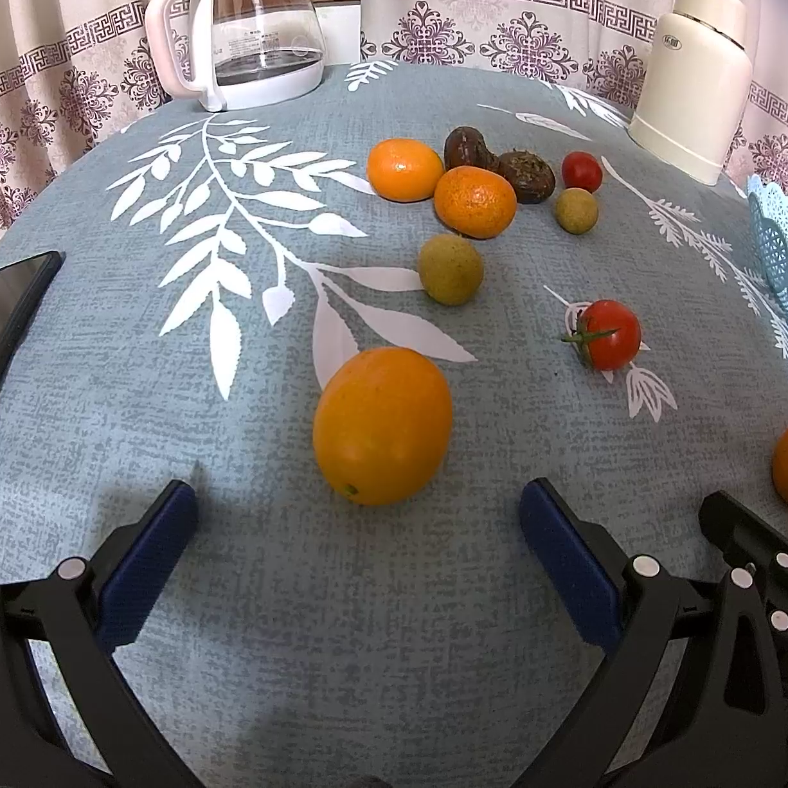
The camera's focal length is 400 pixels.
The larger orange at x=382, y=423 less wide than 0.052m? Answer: Yes.
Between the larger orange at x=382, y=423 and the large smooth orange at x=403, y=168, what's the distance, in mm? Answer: About 148mm.
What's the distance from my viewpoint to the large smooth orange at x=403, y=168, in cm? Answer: About 18.1cm.
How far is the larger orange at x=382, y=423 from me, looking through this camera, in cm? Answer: About 9.1cm.
